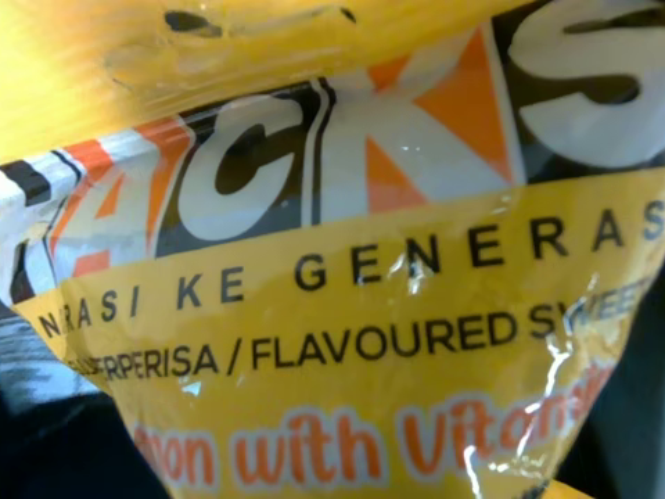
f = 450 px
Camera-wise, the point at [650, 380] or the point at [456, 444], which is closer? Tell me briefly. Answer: Closer: the point at [456, 444]
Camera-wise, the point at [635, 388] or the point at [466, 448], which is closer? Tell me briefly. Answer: Closer: the point at [466, 448]
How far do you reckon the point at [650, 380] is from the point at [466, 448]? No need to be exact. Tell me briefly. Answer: They're about 15 cm apart.
